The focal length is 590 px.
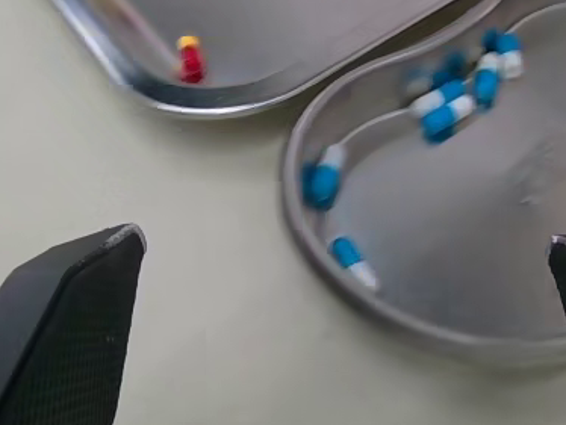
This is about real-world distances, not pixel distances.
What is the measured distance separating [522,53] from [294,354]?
135mm

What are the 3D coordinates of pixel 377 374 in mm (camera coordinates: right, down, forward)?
(26, 45, 163)

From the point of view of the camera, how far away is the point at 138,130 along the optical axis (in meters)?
0.223

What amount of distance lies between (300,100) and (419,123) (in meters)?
0.043

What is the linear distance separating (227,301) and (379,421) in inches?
2.24

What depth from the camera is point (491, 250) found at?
18.1cm

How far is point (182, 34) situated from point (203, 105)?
71 millimetres

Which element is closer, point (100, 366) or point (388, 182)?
point (100, 366)

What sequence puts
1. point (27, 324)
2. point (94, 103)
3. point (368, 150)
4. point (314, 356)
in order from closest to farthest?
point (27, 324) → point (314, 356) → point (368, 150) → point (94, 103)

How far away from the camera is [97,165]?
0.217m

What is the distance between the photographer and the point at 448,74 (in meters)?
0.202

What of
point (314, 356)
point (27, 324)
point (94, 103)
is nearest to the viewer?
point (27, 324)

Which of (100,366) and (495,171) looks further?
(495,171)

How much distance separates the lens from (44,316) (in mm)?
66

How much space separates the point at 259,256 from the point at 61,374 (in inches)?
4.83

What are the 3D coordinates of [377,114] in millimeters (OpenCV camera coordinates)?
(32, -33, 197)

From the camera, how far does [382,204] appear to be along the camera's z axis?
19.1 cm

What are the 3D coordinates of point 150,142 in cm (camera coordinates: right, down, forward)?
(-4.9, -2.5, 21.9)

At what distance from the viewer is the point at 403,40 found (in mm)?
208

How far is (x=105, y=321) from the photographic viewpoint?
8.2 centimetres

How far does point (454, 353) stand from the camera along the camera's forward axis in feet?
0.472

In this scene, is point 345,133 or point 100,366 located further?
point 345,133

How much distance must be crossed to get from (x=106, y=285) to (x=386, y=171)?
0.130 metres
